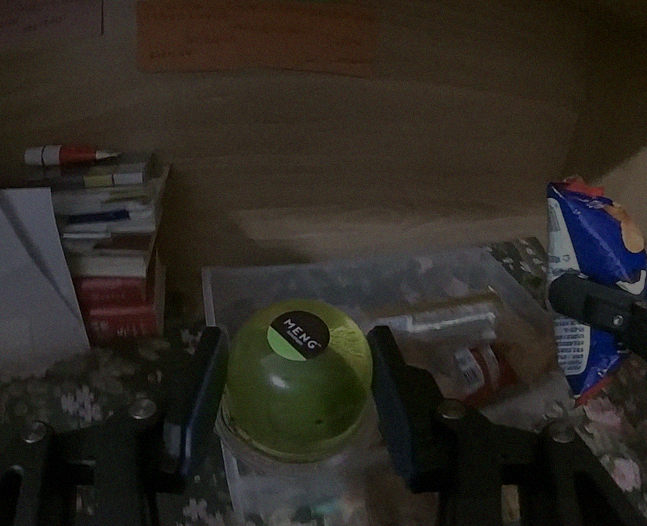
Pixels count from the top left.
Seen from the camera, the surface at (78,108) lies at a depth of 9.9 inches.
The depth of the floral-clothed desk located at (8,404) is 6.8 inches.
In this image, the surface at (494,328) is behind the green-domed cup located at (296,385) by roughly 6.2 inches.
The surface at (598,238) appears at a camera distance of 5.1 inches.
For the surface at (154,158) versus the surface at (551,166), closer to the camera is the surface at (154,158).
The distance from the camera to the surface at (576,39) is 13.1 inches.
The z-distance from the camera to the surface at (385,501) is 6.6 inches.
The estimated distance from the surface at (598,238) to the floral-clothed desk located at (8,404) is 13.3 inches.
